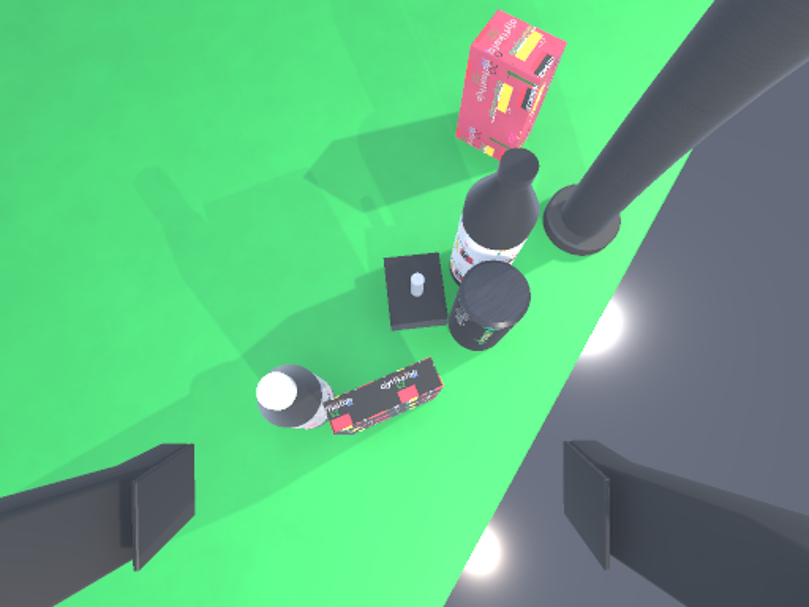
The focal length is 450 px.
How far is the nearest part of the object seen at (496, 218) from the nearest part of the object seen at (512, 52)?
115 mm.
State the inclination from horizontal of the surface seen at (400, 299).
0 deg.
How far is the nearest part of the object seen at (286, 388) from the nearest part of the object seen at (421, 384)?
11 mm.
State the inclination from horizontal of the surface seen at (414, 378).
0 deg.
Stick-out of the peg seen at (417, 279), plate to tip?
39 mm.
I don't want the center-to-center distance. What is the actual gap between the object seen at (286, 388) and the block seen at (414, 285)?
93 mm.
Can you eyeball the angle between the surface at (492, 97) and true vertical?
0 deg.
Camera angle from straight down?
16 deg.
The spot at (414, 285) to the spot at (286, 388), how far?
174 mm.
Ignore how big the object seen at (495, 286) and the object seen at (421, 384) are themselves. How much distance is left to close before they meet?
54 mm.
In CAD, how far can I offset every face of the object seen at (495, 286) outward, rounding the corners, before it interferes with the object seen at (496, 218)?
5 mm.
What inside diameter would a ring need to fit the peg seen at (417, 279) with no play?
14 mm.
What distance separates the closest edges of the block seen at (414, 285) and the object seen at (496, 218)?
13 mm.
